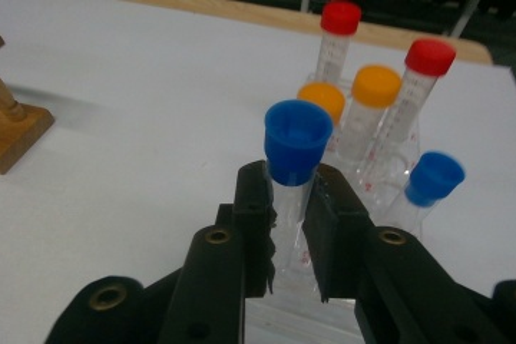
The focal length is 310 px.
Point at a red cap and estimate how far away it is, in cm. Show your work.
Location: (430, 56)
Endpoints: (410, 47), (449, 66)
Size in the image = sqrt((449 - 410)^2 + (66 - 47)^2) = 43 px
Actual size: about 2.0 cm
Distance = focal length * actual size / size in the image = 310 * 2.0 / 43 = 14.4 cm
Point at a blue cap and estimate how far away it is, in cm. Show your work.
Location: (297, 121)
Endpoints: (295, 186), (300, 101)
Size in the image = sqrt((300 - 295)^2 + (186 - 101)^2) = 85 px
Actual size: about 2.0 cm
Distance = focal length * actual size / size in the image = 310 * 2.0 / 85 = 7.3 cm
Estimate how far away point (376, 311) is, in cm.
6.8
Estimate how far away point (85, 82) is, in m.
0.327
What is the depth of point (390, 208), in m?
0.142
